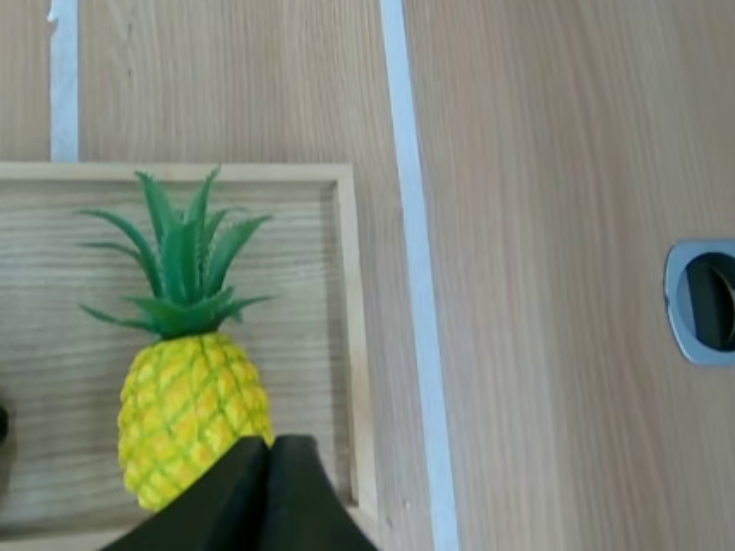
**Question:** Nearer to camera: the pineapple seen at (193, 397), or point (174, 33)?
**Answer:** pineapple seen at (193, 397)

**Question:** Can you tell how far point (151, 268) is from the camera? (in cm) Round it. Digits only.
**Answer:** 26

**Question:** Along the viewing direction, how far away is point (176, 314)? (in cm) Round it. Digits only.
**Answer:** 24

**Question:** Is point (619, 332) farther from the camera than point (165, 474), or is it the other way around?
**Answer:** point (619, 332)

